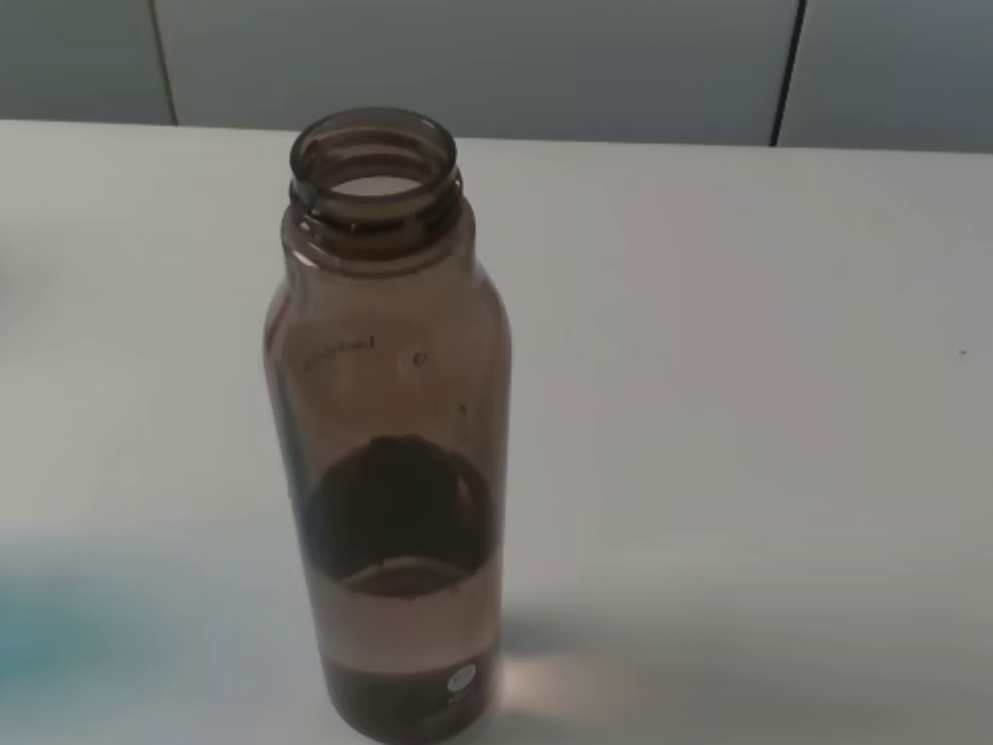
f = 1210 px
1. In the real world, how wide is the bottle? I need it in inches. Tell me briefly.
To grasp the bottle, the gripper must open about 2.4 inches.
